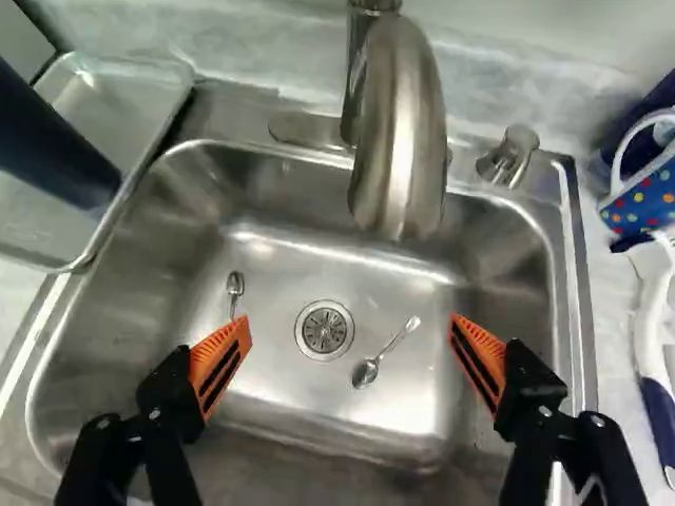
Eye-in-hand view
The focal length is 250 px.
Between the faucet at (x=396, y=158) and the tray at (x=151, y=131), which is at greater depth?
I think the tray.
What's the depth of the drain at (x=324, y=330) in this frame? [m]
That's 0.485 metres.
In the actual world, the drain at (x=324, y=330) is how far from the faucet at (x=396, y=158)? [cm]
Best guess: 41.7 centimetres.
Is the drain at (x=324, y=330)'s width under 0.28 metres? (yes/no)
Yes
